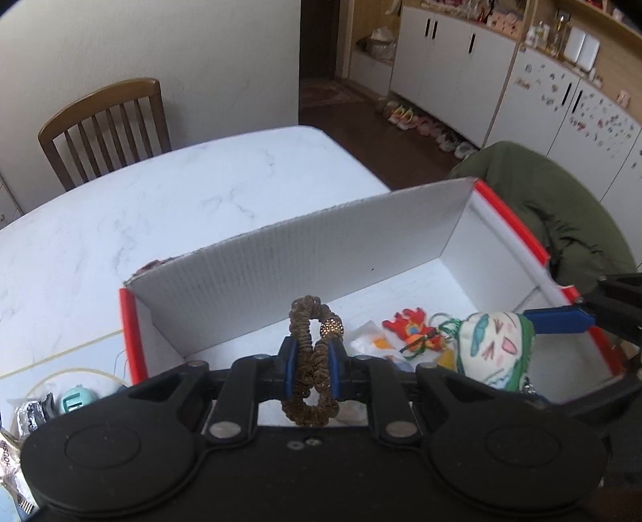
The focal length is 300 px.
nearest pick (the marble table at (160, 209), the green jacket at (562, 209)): marble table
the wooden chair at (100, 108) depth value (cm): 64.6
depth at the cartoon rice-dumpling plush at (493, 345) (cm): 14.7
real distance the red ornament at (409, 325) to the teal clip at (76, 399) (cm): 29.3
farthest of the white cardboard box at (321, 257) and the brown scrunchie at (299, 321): white cardboard box
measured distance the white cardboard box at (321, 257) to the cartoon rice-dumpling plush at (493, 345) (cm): 12.9
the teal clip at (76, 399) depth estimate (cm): 17.5
